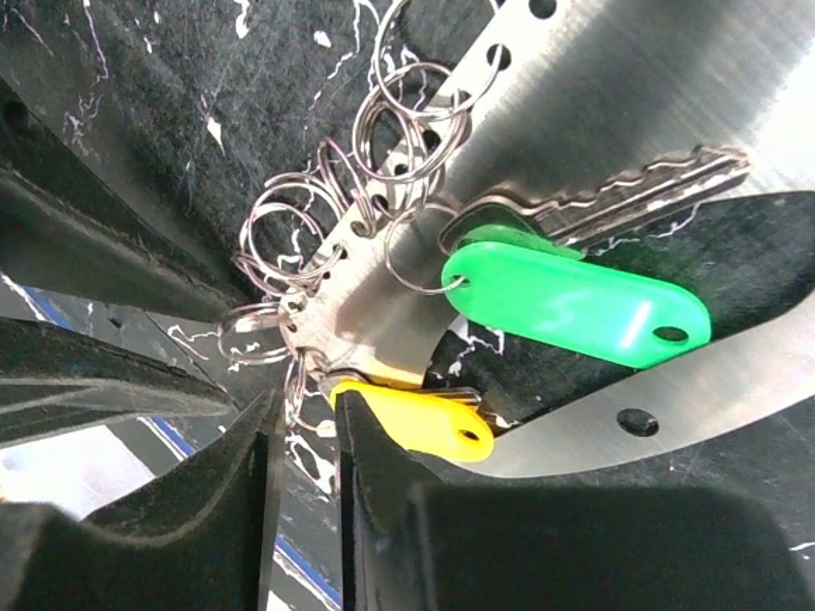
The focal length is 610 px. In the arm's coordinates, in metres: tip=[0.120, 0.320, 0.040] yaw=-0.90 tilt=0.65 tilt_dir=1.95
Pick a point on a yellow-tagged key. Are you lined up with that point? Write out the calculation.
Yellow-tagged key: pixel (434, 426)
Where the gripper would land, going straight down: (359, 350)
Offset right in the picture ≈ 0.025 m
Offset up in the picture ≈ -0.012 m
Picture right, in the arm's axes = (cos(yaw), sin(yaw)) = (cos(-0.90), sin(-0.90)) = (0.622, -0.783)
Picture up, in the arm's axes = (-sin(yaw), cos(yaw)) = (0.783, 0.622)
Move = offset right × picture right + offset up × picture up = 0.025 × (0.622, -0.783) + (-0.012) × (0.783, 0.622) = (0.006, -0.027) m
New position = tip + move = (0.120, 0.320) + (0.006, -0.027) = (0.126, 0.293) m
Distance to move = √(0.006² + (-0.027)²) = 0.028 m
Lined up (within 0.02 m)? 0.028 ≥ 0.02, so no
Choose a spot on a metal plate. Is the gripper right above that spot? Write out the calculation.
Metal plate: pixel (654, 72)
Where the gripper would land, going straight down: (359, 350)
Offset right in the picture ≈ 0.050 m
Offset up in the picture ≈ 0.082 m
Picture right, in the arm's axes = (cos(yaw), sin(yaw)) = (cos(-0.90), sin(-0.90)) = (0.622, -0.783)
Picture up, in the arm's axes = (-sin(yaw), cos(yaw)) = (0.783, 0.622)
Move = offset right × picture right + offset up × picture up = 0.050 × (0.622, -0.783) + 0.082 × (0.783, 0.622) = (0.095, 0.012) m
New position = tip + move = (0.120, 0.320) + (0.095, 0.012) = (0.215, 0.332) m
Distance to move = √(0.095² + 0.012²) = 0.096 m
Lined up (within 0.02 m)? 0.096 ≥ 0.02, so no
